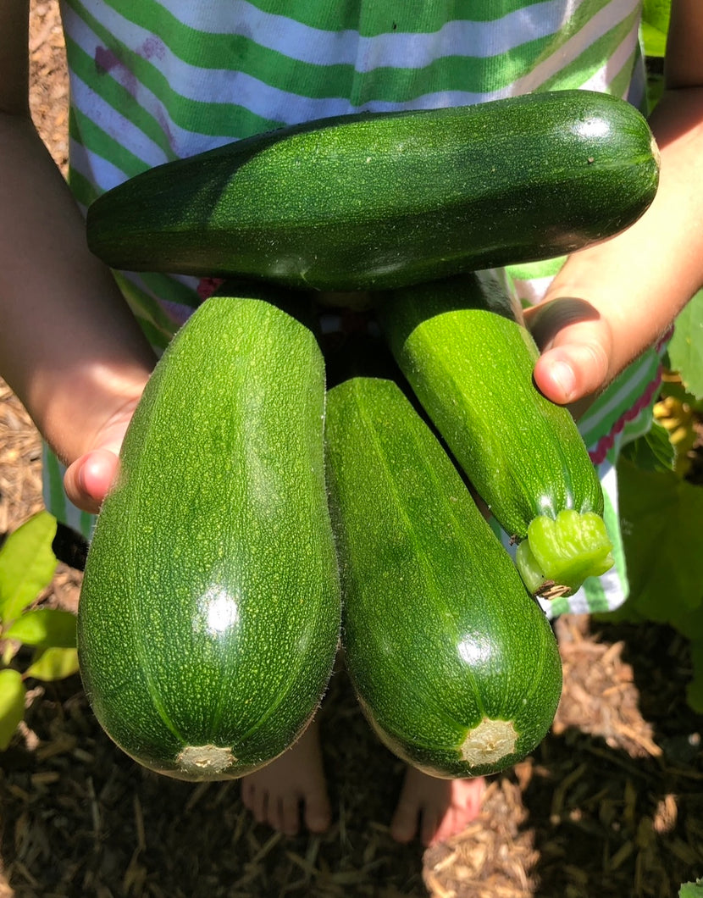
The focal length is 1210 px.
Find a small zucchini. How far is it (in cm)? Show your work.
Location: (214, 551)
Endpoints: (185, 778), (251, 289)
Apparent span = √((251 - 185)² + (778 - 289)²) = 493 px
True span ≈ 18.7 cm
Distance from the camera = focal length · true span / apparent span = 1210 · 18.7 / 493 = 45.9 cm
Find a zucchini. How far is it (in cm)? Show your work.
Location: (388, 193)
Endpoints: (87, 229), (657, 162)
Apparent span = √((657 - 87)² + (229 - 162)²) = 574 px
True span ≈ 23.7 cm
Distance from the camera = focal length · true span / apparent span = 1210 · 23.7 / 574 = 50.0 cm
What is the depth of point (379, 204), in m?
0.49
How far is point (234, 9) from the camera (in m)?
0.51
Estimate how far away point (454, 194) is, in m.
0.49
